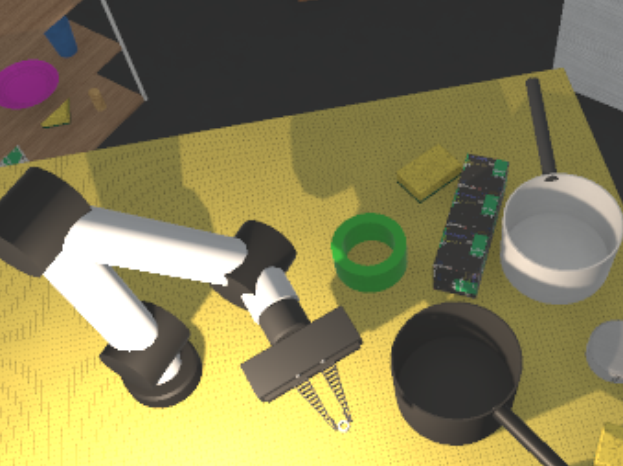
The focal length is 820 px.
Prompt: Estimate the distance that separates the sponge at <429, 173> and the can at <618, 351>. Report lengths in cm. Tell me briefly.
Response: That's roughly 40.7 cm.

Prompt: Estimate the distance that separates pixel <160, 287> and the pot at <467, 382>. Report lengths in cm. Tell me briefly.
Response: That's roughly 48.0 cm.

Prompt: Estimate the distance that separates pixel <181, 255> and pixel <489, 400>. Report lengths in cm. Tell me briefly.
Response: That's roughly 45.1 cm.

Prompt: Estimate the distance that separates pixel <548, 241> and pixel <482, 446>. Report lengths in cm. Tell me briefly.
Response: That's roughly 34.4 cm.

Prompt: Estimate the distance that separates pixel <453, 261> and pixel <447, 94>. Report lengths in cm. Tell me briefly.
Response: That's roughly 38.8 cm.

